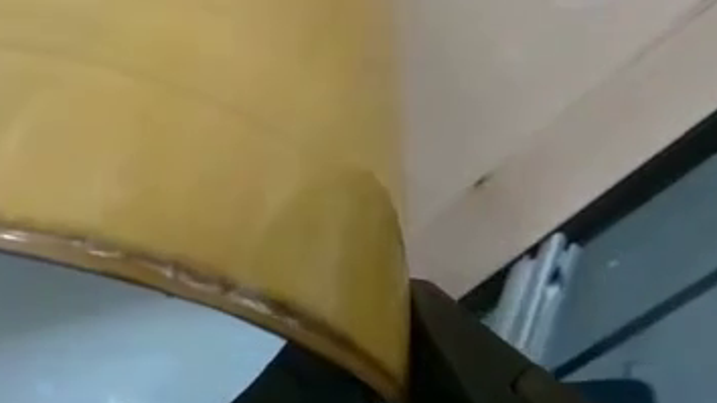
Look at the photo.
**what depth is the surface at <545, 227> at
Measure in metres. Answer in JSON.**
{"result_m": 0.343}

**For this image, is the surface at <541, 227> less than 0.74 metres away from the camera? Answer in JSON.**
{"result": true}

